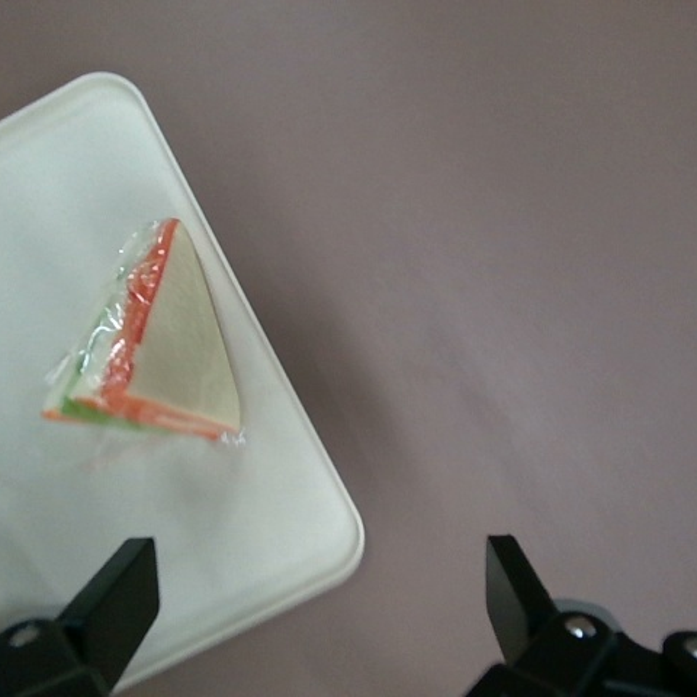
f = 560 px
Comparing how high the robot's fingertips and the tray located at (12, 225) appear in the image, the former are lower.
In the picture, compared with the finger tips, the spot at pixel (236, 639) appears lower.
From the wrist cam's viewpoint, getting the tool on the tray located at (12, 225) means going up.
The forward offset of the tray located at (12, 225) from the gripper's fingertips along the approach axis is 23.6 centimetres.
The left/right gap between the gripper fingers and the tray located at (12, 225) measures 22.9 centimetres left.
